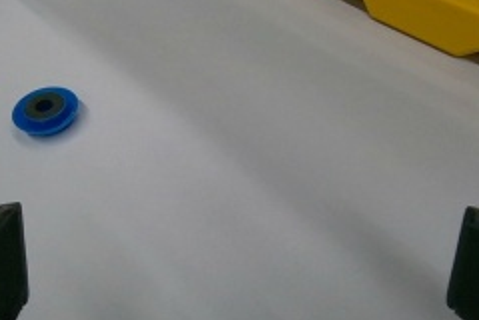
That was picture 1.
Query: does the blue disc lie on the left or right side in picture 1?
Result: left
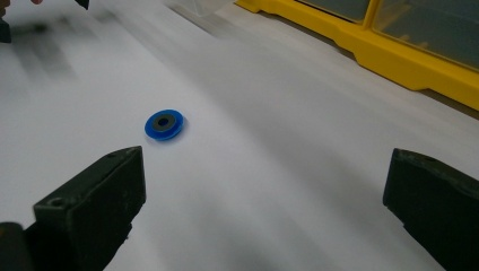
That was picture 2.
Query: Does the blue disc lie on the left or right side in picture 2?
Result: left
